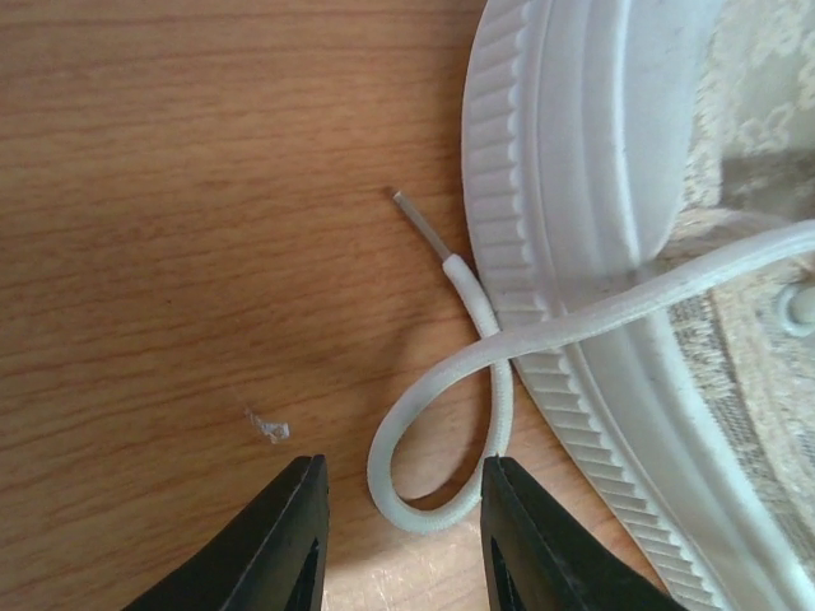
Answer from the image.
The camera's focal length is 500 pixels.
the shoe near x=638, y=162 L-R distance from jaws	37 millimeters right.
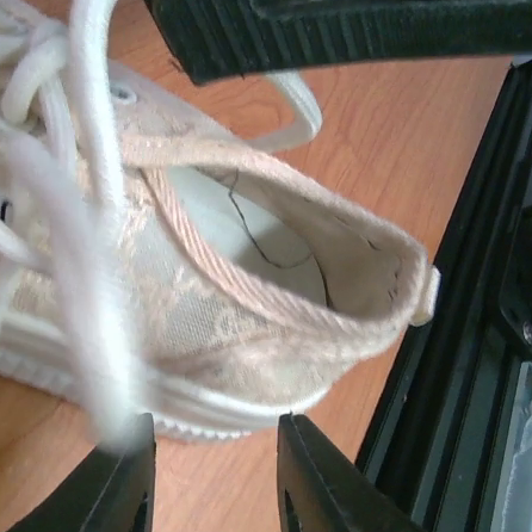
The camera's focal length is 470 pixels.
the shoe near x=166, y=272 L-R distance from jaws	11 millimeters left.
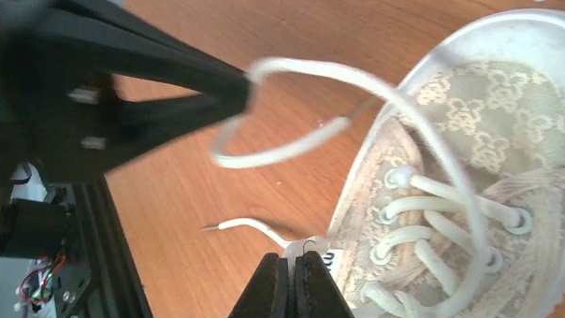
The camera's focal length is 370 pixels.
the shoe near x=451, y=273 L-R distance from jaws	52 millimeters right.
